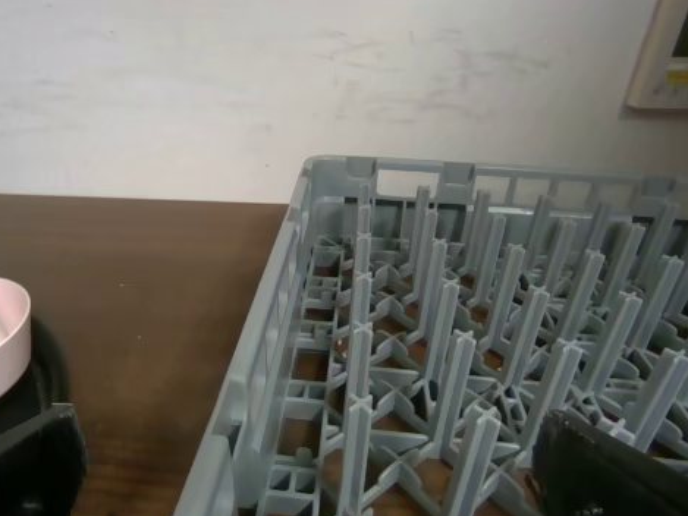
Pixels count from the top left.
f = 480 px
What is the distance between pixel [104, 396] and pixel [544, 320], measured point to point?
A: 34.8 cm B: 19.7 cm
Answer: A: 34.8 cm
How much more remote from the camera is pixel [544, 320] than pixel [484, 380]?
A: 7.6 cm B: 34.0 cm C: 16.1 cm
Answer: A: 7.6 cm
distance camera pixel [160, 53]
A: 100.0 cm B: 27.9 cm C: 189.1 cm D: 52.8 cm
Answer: D: 52.8 cm
